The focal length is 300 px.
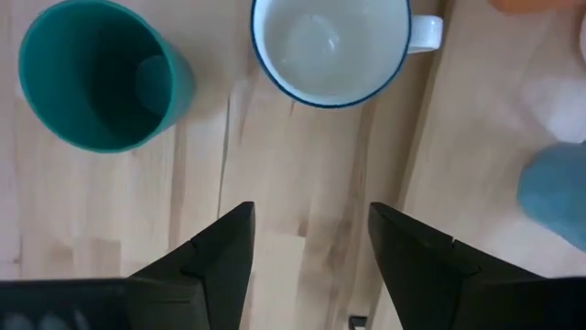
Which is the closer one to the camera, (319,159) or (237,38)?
(237,38)

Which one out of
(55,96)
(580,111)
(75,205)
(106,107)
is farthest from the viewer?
(75,205)

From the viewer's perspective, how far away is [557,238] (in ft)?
0.86

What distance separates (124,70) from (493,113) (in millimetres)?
294

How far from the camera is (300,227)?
0.956 ft

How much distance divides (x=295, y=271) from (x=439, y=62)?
228 millimetres

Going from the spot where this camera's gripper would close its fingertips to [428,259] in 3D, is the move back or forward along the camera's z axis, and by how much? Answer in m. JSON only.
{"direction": "back", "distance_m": 0.037}

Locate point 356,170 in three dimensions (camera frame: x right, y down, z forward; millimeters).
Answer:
(62, 6, 283)

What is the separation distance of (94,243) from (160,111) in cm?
14.3

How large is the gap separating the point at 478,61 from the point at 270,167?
0.19 meters

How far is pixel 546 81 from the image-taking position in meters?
0.23

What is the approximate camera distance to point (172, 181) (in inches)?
10.72

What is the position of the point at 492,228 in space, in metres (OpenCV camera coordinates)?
(0.174, 0.056, 0.255)

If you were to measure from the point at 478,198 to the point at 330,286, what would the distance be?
164mm

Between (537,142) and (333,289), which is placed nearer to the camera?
(537,142)

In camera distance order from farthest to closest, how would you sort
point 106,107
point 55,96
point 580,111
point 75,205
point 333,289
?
point 333,289, point 75,205, point 580,111, point 106,107, point 55,96

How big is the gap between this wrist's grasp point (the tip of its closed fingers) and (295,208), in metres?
0.18

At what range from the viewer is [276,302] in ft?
1.01

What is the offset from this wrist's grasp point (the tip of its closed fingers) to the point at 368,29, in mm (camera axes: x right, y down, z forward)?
(32, -92, 54)

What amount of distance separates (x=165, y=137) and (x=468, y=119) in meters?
0.25

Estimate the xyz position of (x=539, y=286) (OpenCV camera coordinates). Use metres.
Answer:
(0.038, 0.019, 0.045)

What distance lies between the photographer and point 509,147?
240 mm

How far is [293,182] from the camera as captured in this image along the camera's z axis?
28.1cm

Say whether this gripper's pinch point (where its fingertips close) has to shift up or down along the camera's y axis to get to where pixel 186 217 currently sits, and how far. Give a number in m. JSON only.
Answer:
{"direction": "down", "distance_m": 0.032}

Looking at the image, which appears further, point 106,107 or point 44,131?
point 44,131

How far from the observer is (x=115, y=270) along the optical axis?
0.29 meters

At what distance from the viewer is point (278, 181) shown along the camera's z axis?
28.0cm
